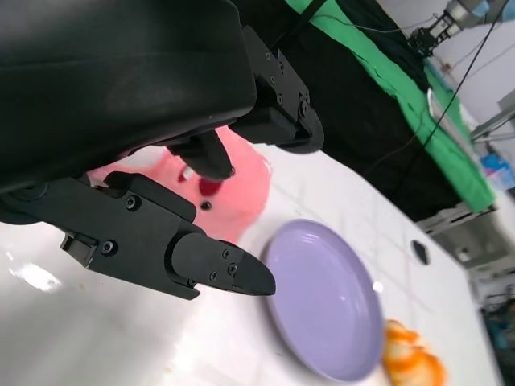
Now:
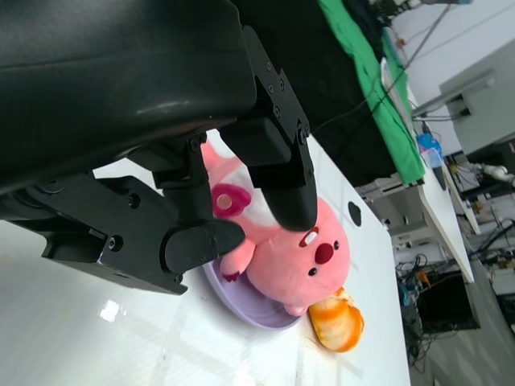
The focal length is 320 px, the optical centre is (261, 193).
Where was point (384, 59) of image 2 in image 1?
[430, 89]
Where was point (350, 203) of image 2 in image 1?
[413, 241]
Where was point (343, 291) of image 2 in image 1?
[417, 338]
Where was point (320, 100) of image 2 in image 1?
[369, 141]
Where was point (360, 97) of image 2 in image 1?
[409, 133]
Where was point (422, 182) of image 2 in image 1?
[493, 208]
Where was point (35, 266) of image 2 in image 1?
[142, 333]
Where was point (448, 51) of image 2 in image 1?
[502, 65]
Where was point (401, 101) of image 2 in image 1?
[456, 127]
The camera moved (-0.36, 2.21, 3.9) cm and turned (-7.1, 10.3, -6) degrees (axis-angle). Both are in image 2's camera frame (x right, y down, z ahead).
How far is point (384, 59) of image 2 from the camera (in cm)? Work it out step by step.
Same point in image 1: (430, 89)
Lens distortion: small
With the camera's turn undone = (430, 89) rotated by (7.1, -10.3, 6) degrees = (379, 68)
Shift in y = 68 - 59 = 9 px, too small to triangulate
Depth by eye ~ 111.9 cm
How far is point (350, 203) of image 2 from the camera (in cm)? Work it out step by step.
Same point in image 1: (413, 241)
Lens distortion: small
With the camera's turn undone = (413, 241) rotated by (7.1, -10.3, 6) degrees = (343, 211)
Shift in y = 211 - 203 = 8 px, too small to triangulate
Depth by eye ~ 70.6 cm
